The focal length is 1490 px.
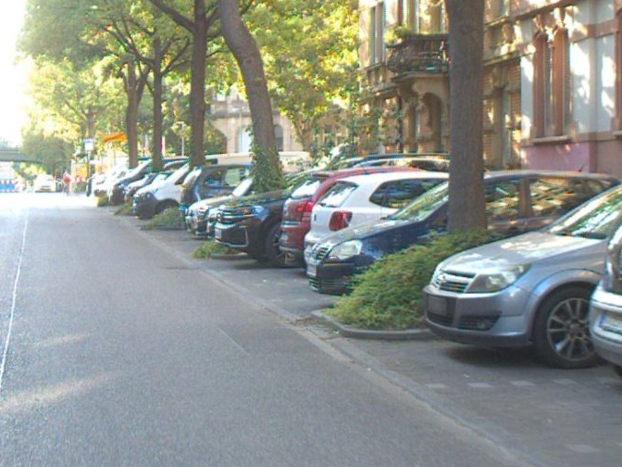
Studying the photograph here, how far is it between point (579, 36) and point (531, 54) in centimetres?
312

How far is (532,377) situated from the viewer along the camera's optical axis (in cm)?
1146

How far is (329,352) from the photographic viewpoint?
43.0ft

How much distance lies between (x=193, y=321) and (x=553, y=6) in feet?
62.1

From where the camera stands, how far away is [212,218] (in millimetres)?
29298

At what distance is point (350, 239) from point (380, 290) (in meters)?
2.13

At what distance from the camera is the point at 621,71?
29.6 meters

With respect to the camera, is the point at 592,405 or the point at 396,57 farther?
the point at 396,57

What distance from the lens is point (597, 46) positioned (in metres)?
30.8

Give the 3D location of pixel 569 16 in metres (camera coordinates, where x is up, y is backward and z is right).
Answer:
(4.31, -31.72, 5.33)

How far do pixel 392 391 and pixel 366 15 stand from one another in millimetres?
40532

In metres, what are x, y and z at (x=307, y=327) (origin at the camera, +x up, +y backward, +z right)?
(-0.89, -15.08, -0.04)

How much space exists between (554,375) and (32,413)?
4.11 m

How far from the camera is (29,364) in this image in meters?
12.1

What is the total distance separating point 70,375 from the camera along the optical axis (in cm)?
1148

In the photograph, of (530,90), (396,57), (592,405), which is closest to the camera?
(592,405)

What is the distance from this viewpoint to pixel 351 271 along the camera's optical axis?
16645 millimetres

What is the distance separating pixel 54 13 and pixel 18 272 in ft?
90.5

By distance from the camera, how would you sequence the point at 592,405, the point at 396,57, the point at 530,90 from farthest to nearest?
the point at 396,57, the point at 530,90, the point at 592,405

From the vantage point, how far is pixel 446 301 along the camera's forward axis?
12.5 m

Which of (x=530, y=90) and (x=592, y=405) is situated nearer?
(x=592, y=405)

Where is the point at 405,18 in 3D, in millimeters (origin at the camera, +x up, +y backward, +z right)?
(6210, -45786, 2864)
